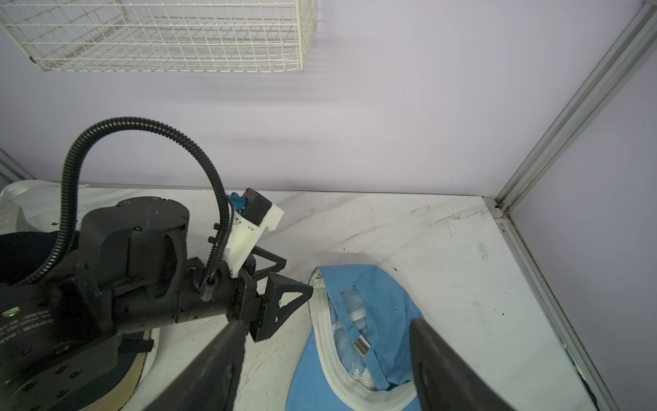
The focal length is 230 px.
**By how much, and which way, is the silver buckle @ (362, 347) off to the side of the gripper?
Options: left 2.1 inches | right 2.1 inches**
right 2.1 inches

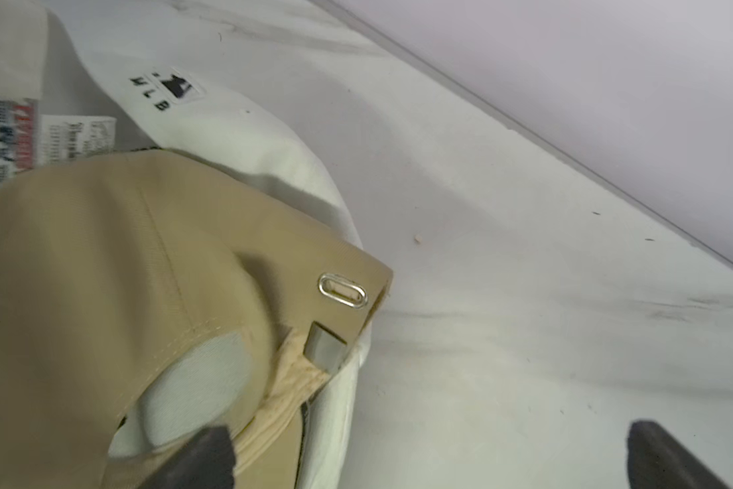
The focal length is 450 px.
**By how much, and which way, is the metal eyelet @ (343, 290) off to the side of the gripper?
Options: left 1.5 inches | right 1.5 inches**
left 1.5 inches

